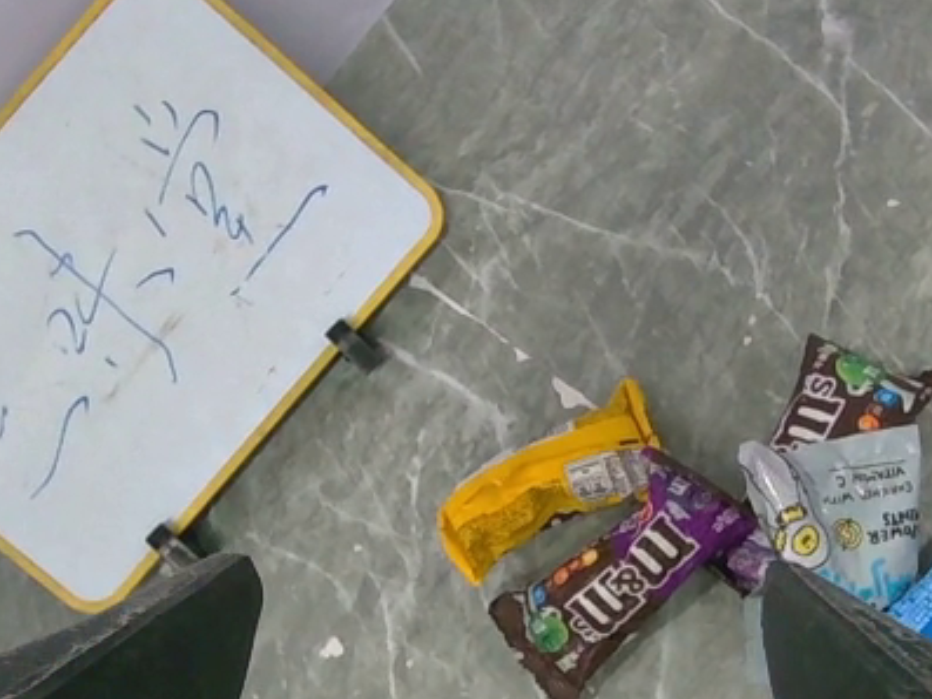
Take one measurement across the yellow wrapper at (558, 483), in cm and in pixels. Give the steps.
Physical span ≈ 11.0 cm
Opposite edges: (447, 552), (651, 426)
Apparent span = √((651 - 447)² + (552 - 426)²) = 240 px
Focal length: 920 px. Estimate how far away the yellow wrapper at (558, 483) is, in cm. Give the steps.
Distance from the camera = focal length · physical span / apparent span = 920 · 11.0 / 240 = 42.2 cm
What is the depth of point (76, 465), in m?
0.492
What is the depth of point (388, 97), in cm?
57.0
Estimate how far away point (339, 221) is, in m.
0.493
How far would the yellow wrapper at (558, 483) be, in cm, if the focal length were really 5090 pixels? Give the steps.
Distance from the camera = focal length · physical span / apparent span = 5090 · 11.0 / 240 = 233.3 cm
